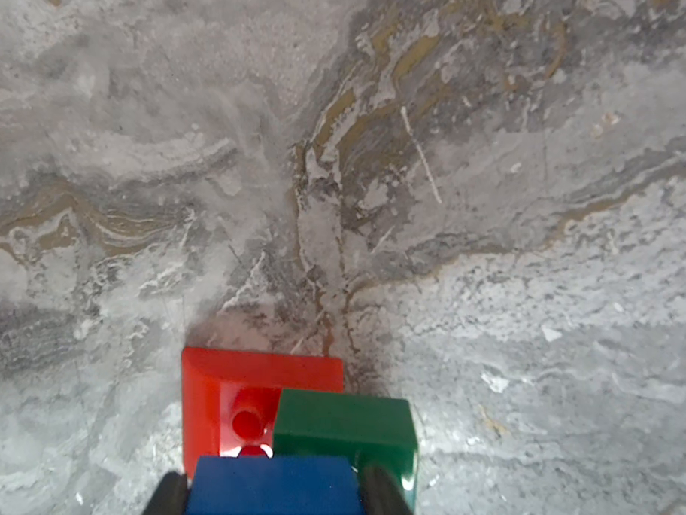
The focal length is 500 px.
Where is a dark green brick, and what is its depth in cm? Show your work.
Pixel: (314, 427)
Edge pixels: (272, 439), (417, 453)
Apparent size = sqrt((417 - 272)^2 + (453 - 439)^2) = 146 px
Actual size: about 3.1 cm
Depth = focal length * actual size / apparent size = 500 * 3.1 / 146 = 10.6 cm
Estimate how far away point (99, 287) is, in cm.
15.5
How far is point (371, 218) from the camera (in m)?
0.140
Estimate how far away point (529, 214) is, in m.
0.133
